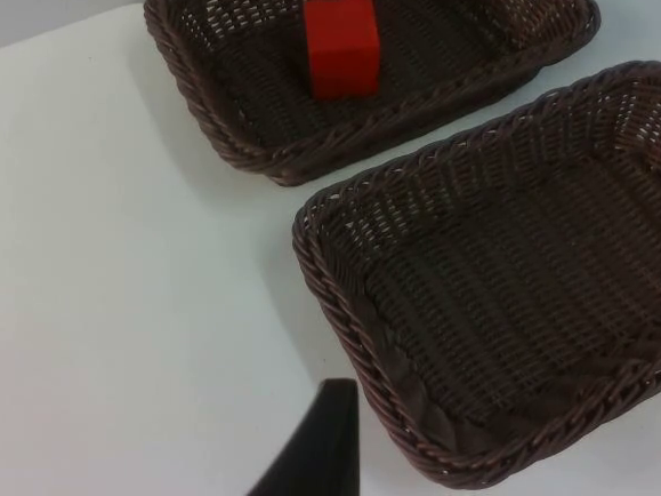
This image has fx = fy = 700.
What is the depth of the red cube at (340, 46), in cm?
48.3
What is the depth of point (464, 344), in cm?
43.3
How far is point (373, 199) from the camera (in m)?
0.442
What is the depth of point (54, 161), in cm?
51.5
